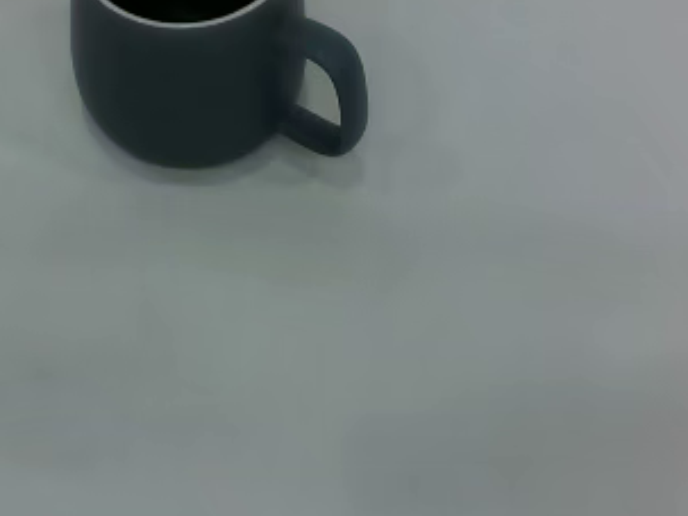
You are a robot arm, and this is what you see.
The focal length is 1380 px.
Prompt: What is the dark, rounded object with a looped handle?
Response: A mug

Prompt: What's the distance between the spot at (39, 21) and the grey cup at (178, 44)? Report lengths in inches.
Response: Somewhere around 5 inches.

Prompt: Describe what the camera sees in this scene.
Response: A dark grey mug with a light rim sits on a plain pale surface, partly cut off by the top edge of the photo. Its handle points to the right. The rest of the surface is empty.

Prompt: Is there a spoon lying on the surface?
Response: No, there isn't.

Prompt: Please report the distance between the lens and the spot at (566, 37). Report lengths in inches.
Response: Maybe 25 inches.

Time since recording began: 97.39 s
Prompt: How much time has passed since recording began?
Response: 97.39 s

